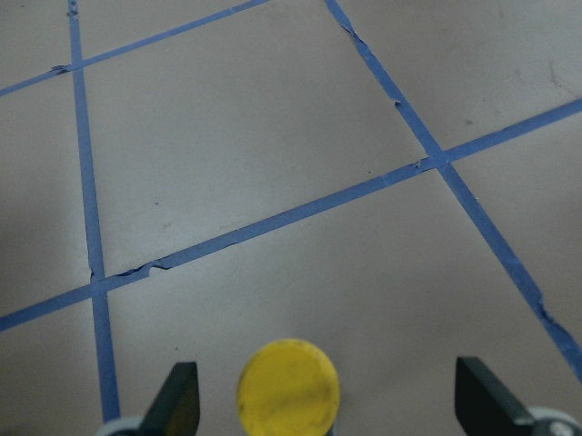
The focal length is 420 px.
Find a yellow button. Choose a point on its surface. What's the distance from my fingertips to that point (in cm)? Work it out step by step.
Where the fingertips would meet: at (324, 373), depth ~ 16.0 cm
Yellow button: at (287, 395), depth ~ 15.8 cm
Ahead = object depth - fingertip depth = 15.8 - 16.0 = -0.2 cm
Right of the fingertips ~ -1.4 cm
Down from the fingertips ~ 0.8 cm
Straight-line distance = sqrt(ahead**2 + right**2 + down**2) = sqrt((-0.2)**2 + (-1.4)**2 + 0.8**2) = 1.6 cm
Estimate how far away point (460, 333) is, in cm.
22.7
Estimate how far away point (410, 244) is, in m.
0.257
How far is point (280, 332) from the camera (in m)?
0.243
